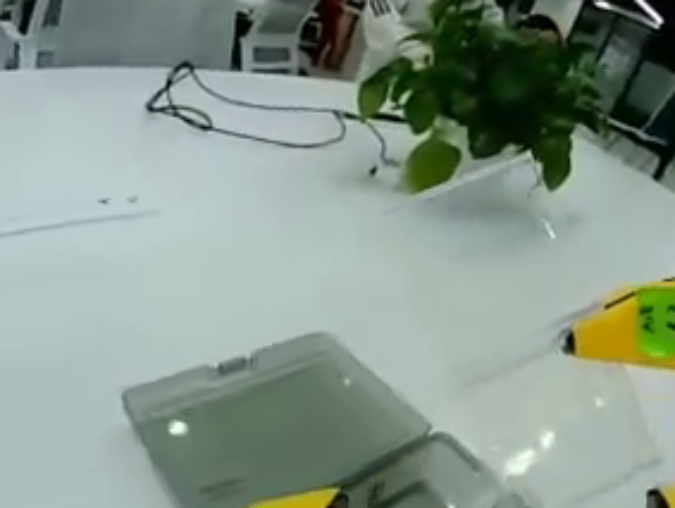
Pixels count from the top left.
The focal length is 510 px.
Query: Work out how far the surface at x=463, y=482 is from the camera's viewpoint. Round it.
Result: Around 11 inches
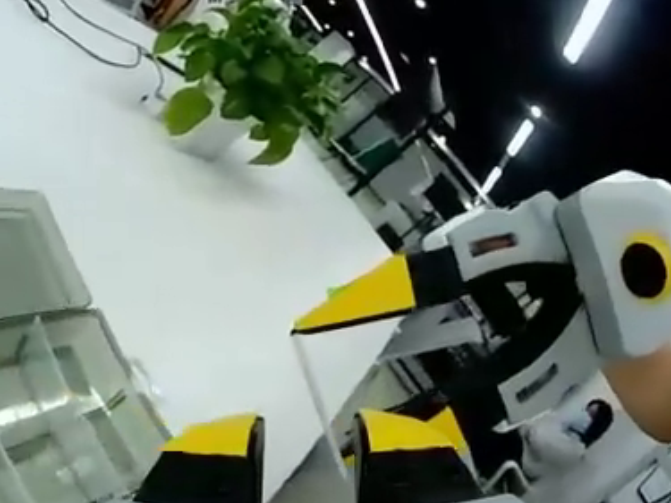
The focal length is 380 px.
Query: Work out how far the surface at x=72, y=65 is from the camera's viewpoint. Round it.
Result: Around 17 inches
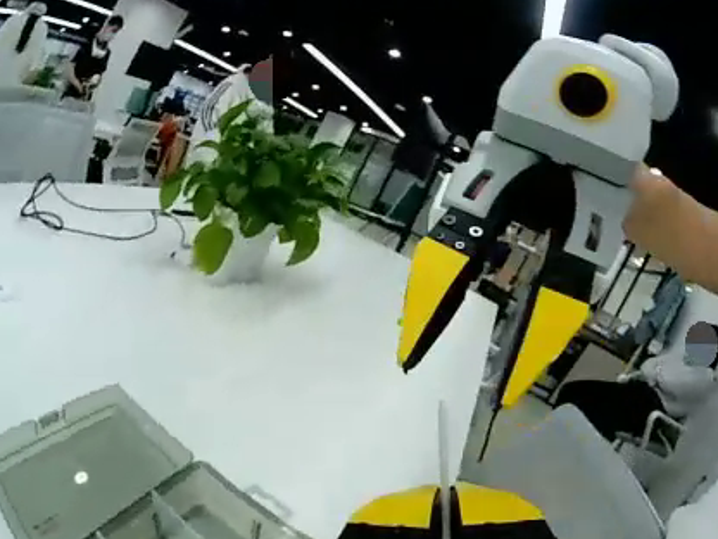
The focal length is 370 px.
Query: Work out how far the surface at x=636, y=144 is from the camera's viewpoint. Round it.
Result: Around 5 inches
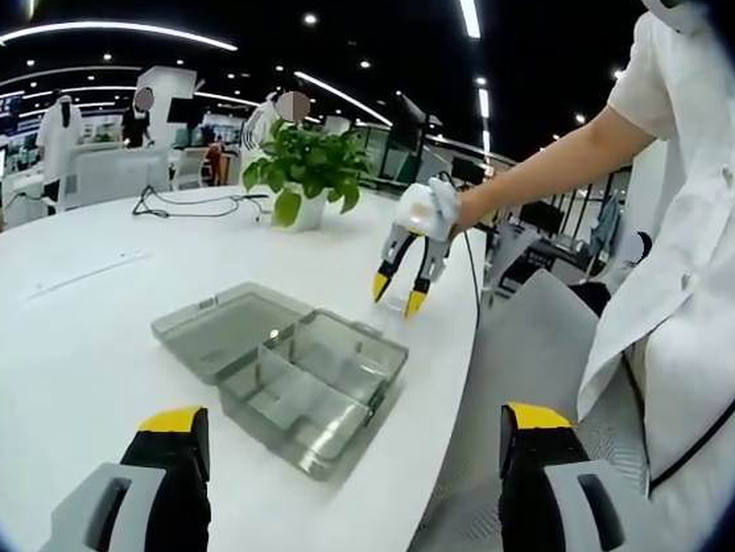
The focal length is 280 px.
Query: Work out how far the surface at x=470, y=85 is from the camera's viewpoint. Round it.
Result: Around 138 inches
